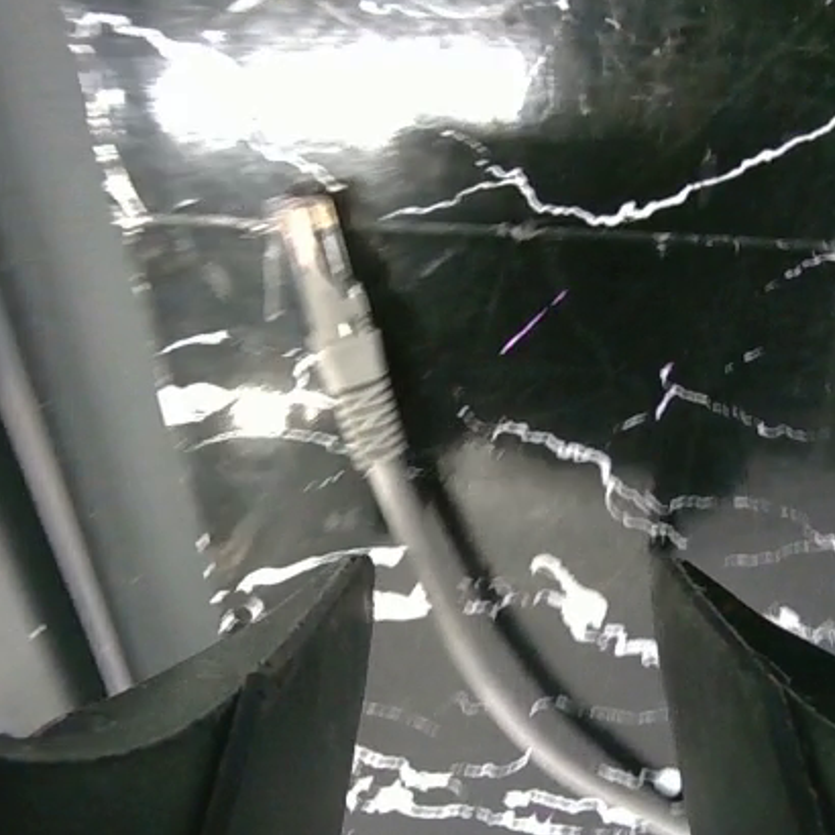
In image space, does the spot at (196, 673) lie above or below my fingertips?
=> The spot at (196, 673) appears below the fingertips in the 2D image.
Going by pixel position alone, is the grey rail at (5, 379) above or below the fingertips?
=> In the frame, the grey rail at (5, 379) is above the fingertips.
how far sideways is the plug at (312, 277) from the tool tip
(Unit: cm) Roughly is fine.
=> Roughly 3cm left for the plug at (312, 277).
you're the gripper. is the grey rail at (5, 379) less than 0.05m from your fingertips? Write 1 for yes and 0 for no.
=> 0
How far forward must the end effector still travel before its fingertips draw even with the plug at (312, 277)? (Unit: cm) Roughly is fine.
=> About 2cm, forward only.
